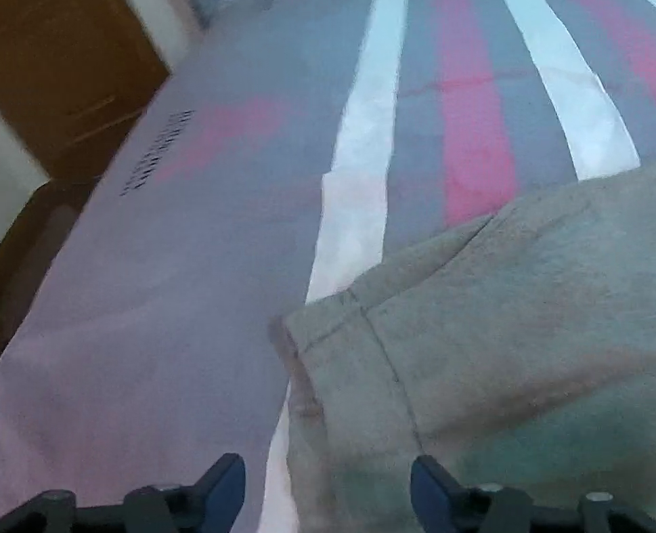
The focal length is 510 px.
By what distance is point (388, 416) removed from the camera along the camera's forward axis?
10.10 inches

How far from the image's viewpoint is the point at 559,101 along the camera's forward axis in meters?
0.411

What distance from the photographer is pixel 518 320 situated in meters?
0.275

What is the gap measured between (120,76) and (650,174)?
1684 mm

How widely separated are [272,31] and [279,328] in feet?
2.153

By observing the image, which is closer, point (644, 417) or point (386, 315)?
point (644, 417)

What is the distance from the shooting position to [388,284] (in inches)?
12.81

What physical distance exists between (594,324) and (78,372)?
392mm

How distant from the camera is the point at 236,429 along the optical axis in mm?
295

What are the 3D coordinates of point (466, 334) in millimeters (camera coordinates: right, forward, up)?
(80, 280, -37)

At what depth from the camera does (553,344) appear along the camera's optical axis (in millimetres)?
256

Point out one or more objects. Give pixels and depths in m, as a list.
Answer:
- bed sheet (478, 91): 0.462 m

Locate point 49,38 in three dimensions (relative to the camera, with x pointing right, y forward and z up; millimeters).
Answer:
(-953, 1443, 841)

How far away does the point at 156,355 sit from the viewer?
363 millimetres

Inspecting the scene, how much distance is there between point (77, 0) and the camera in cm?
133.6

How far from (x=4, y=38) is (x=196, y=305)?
1742 millimetres

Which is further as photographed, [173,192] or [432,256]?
[173,192]

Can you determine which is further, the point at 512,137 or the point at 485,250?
the point at 512,137
